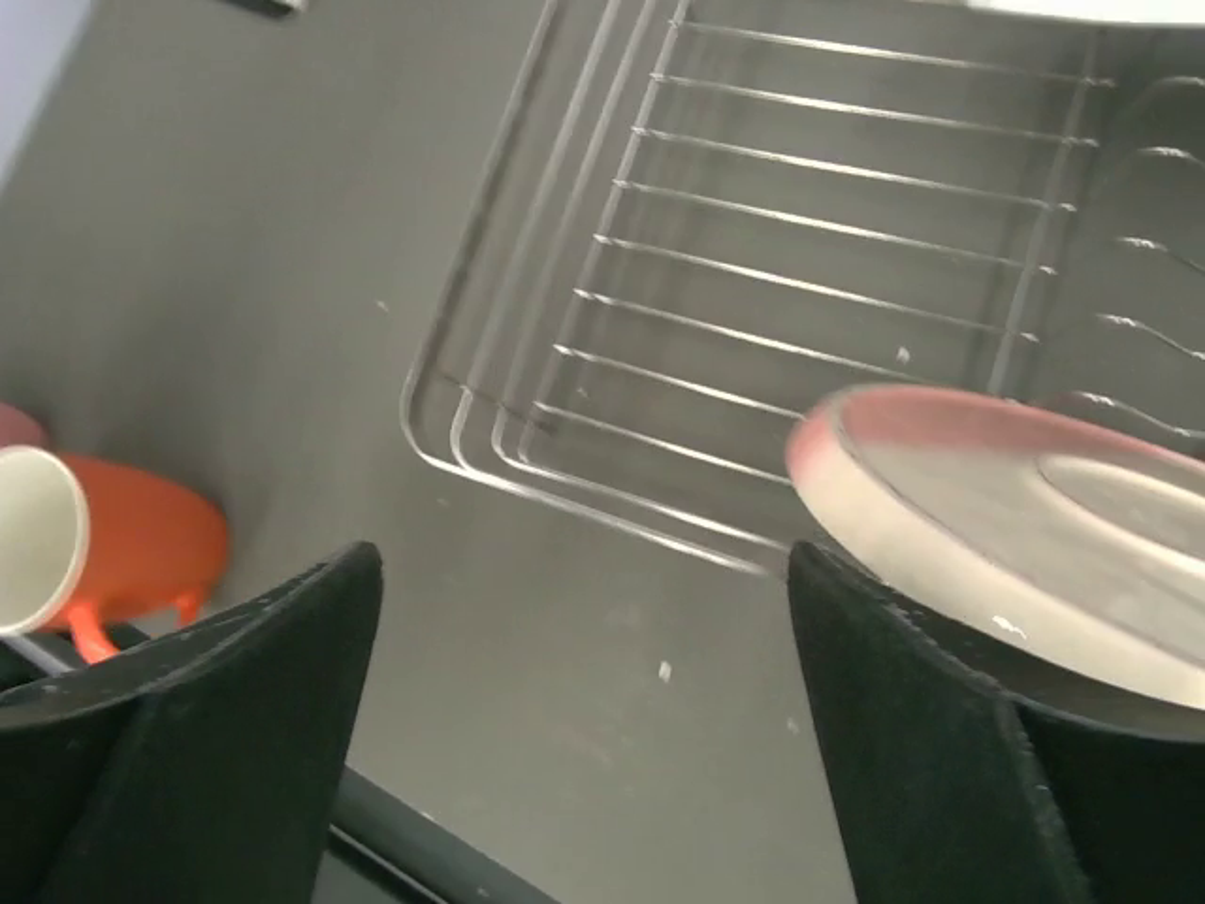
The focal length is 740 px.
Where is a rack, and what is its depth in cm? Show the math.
Position in the image: (755, 208)
Edges: (450, 287), (1192, 287)
Span in the image = 1192 - 450 = 742 px
Physical span: about 35.4 cm
Distance = focal length * physical span / span in the image = 740 * 35.4 / 742 = 35.3 cm
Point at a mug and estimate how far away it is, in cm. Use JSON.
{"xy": [106, 541], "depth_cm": 32.6}
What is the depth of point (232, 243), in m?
0.447
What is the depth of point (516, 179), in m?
0.408
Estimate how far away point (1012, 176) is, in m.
0.346
